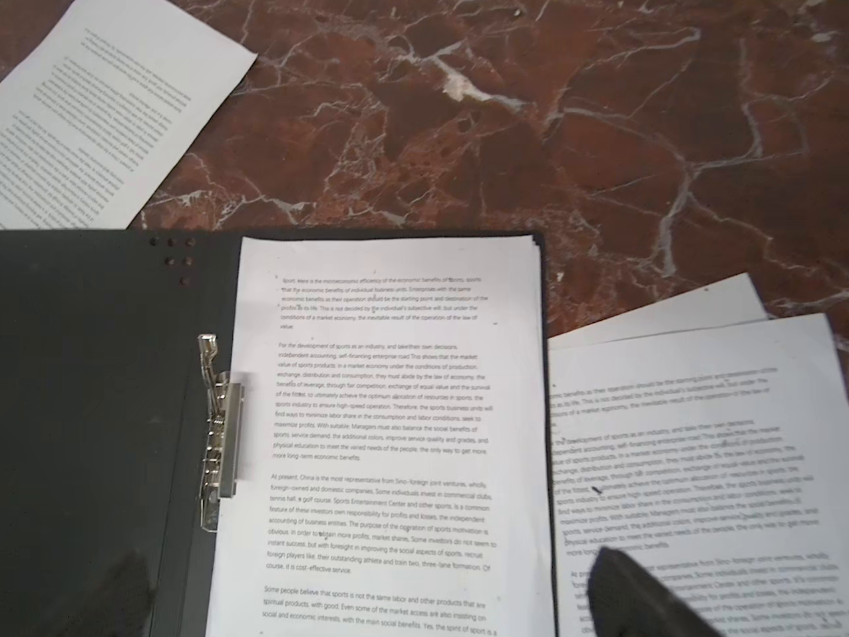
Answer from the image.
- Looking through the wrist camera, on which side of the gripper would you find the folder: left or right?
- Left
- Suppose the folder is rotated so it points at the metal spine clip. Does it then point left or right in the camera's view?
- Right
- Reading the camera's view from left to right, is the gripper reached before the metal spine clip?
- No
